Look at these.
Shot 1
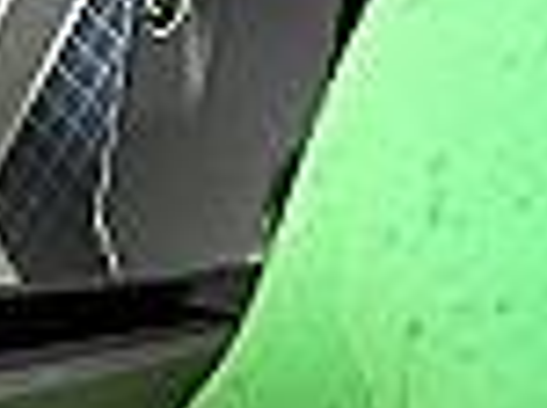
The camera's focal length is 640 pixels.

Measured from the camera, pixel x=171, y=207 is 58.0 centimeters away.
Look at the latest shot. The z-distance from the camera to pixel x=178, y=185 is 58.0 centimeters.
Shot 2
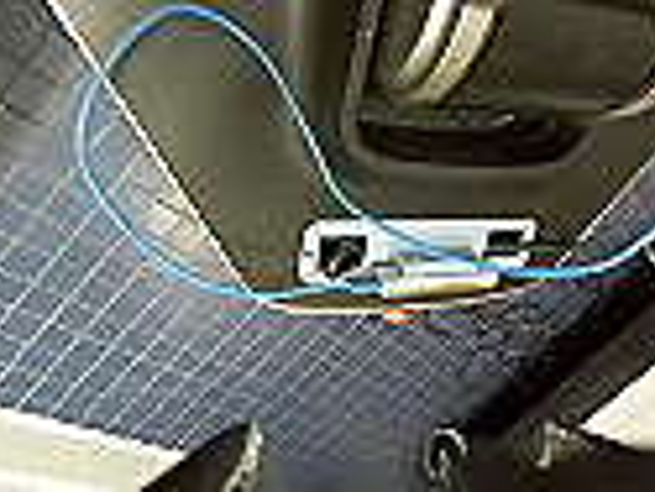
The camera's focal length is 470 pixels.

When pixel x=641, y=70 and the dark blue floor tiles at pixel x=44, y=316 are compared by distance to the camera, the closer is pixel x=641, y=70.
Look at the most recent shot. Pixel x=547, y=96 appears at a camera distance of 28.0 centimeters.
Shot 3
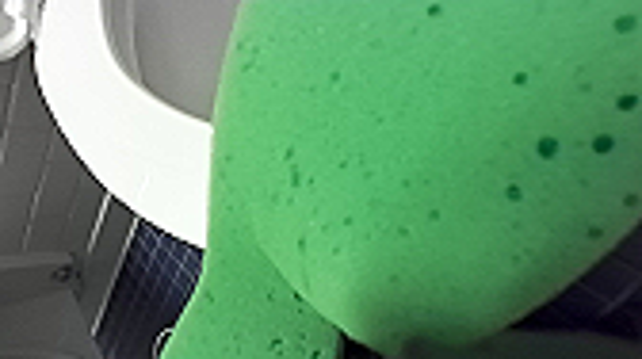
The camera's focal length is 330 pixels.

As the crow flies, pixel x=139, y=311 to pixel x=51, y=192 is 42.6 centimeters.
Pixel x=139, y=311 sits 96.8 centimeters from the camera.
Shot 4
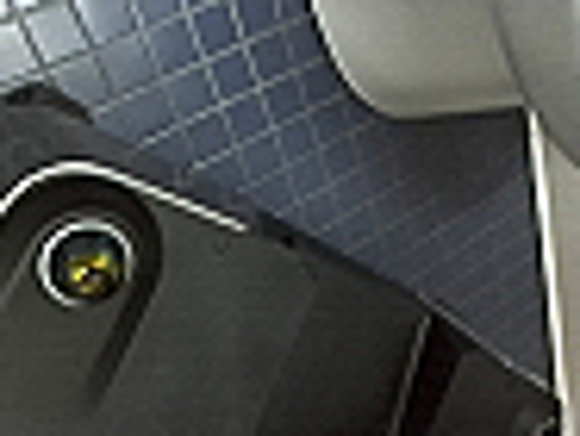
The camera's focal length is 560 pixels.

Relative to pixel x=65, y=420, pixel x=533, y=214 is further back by 64.5 centimeters.
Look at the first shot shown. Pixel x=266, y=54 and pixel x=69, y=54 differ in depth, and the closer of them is pixel x=266, y=54.
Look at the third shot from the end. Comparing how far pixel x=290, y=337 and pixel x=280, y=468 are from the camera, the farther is pixel x=280, y=468.
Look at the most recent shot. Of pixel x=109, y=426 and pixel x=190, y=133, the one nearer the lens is pixel x=109, y=426.
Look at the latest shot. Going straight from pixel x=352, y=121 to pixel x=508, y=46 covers 33.4 centimeters.
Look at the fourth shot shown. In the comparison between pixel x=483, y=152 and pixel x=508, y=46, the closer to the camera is pixel x=508, y=46.
